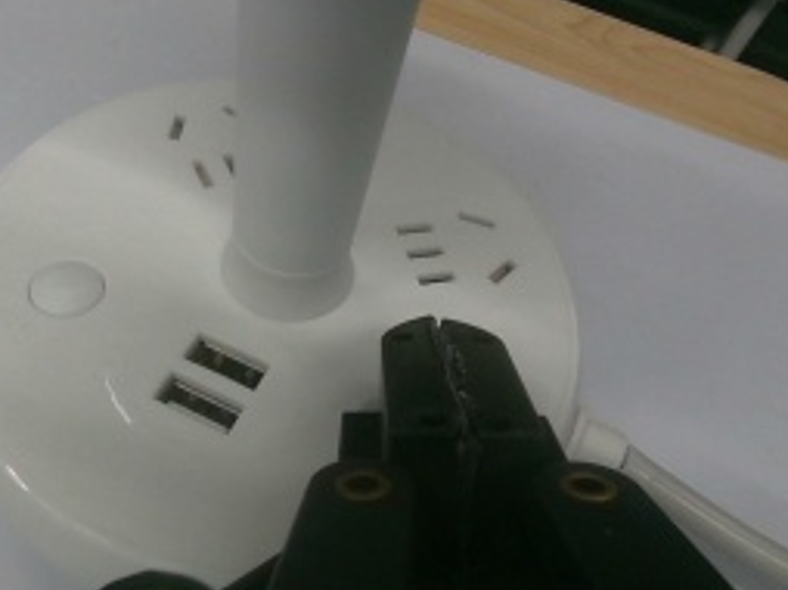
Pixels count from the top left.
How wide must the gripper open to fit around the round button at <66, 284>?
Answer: The round button at <66, 284>: about 1.2cm.
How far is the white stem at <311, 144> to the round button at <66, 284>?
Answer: They're about 5.2cm apart.
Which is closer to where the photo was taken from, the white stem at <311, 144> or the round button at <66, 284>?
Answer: The closer one is the white stem.
